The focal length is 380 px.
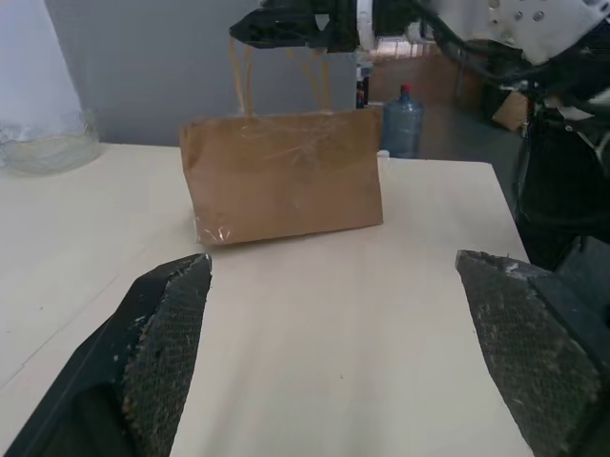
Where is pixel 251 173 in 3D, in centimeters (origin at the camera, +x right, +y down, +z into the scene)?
(-5.7, -5.9, 40.2)

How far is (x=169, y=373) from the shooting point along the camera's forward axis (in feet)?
0.231

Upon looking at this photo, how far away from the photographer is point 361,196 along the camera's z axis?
0.429 m

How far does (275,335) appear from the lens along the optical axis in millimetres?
302

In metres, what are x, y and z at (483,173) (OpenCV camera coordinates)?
(0.265, -0.082, 0.555)

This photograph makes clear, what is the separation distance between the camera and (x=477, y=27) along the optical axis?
10.67 inches

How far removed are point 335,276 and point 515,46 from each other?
23.7 centimetres

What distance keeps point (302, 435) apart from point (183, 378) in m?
0.181

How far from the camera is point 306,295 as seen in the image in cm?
34.3

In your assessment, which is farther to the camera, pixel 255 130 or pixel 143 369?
pixel 255 130

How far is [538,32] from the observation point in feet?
0.846

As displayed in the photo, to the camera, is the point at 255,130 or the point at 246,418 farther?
the point at 255,130

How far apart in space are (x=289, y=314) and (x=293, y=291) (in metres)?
0.031

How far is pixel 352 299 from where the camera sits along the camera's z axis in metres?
0.335

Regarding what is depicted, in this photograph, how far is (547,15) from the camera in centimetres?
25.0

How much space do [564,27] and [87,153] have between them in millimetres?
698

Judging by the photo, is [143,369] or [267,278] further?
[267,278]

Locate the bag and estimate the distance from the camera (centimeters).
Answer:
[283,175], 40.8 centimeters
